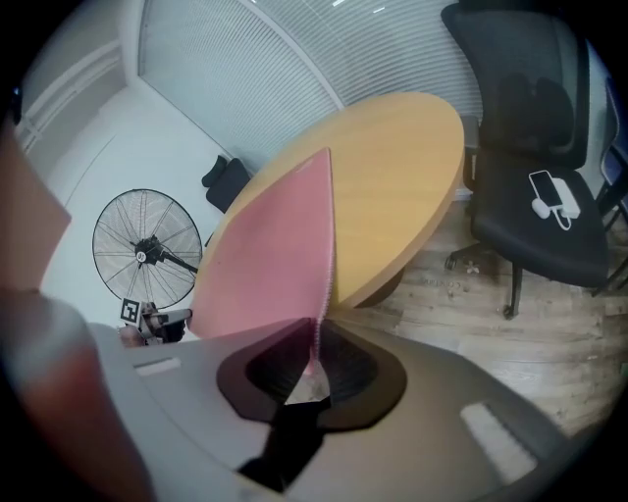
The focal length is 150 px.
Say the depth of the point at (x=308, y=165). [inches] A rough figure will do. 12 in
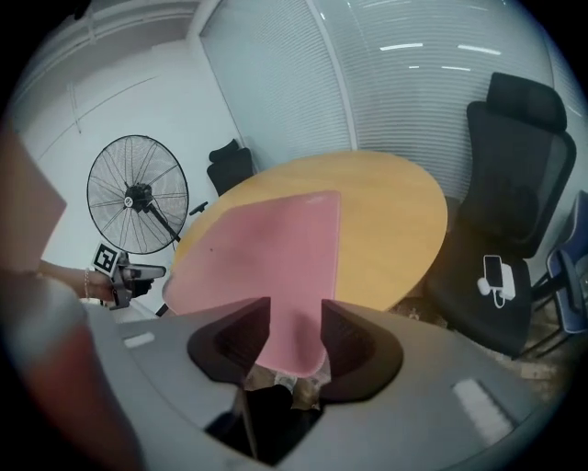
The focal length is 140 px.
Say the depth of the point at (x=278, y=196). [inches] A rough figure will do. 19 in
